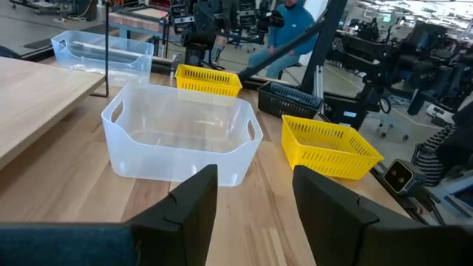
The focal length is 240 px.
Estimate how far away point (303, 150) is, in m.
0.370
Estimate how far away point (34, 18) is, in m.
3.145
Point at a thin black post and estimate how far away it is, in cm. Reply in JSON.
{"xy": [332, 15], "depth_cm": 65.8}
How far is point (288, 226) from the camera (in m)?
0.298
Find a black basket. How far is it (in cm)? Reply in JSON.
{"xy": [281, 100], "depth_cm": 57.8}
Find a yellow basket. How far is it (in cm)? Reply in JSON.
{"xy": [212, 83], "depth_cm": 54.1}
